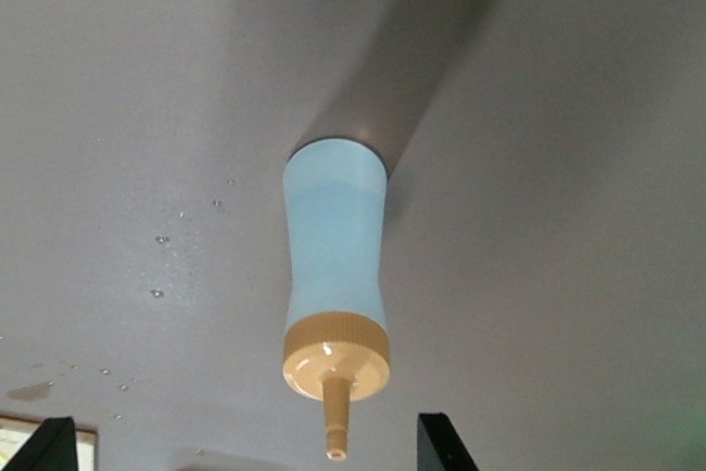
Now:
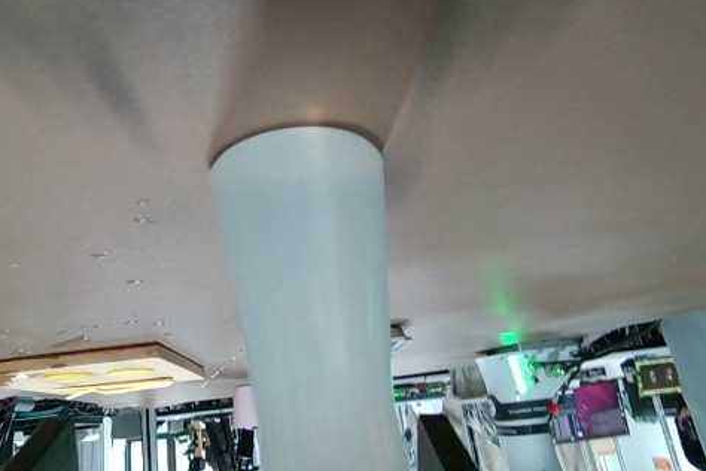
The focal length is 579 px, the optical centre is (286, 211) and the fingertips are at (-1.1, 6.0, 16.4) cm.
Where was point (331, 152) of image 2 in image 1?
[366, 169]
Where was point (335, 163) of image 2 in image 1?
[367, 179]
